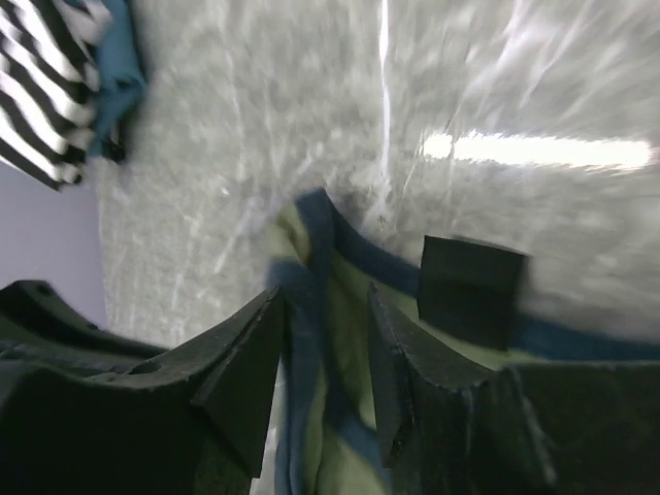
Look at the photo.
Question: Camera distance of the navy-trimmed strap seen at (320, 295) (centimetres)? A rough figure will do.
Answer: 21 cm

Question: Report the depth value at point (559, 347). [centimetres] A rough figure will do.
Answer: 14 cm

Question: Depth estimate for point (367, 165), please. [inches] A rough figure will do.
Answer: 8 in

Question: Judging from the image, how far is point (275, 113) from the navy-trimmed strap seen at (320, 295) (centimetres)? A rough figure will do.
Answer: 11 cm

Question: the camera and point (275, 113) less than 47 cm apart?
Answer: yes

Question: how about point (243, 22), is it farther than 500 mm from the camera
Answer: no

